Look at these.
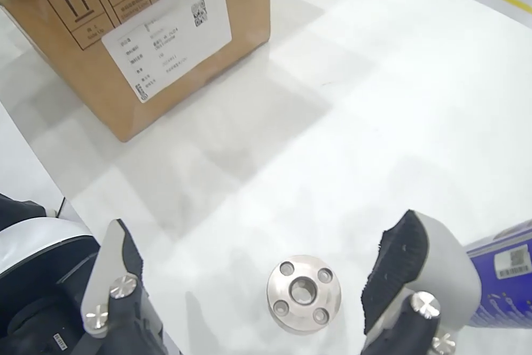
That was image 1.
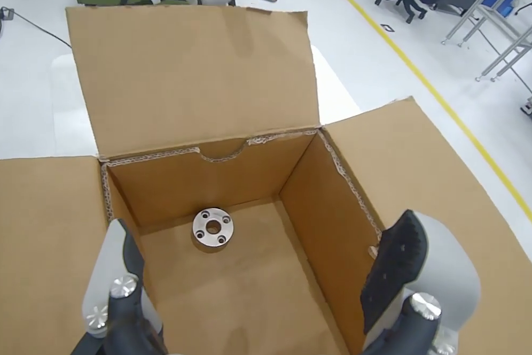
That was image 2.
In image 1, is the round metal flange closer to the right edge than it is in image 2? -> yes
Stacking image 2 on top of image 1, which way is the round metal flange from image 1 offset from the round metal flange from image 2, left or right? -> right
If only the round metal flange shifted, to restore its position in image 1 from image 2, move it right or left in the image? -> right
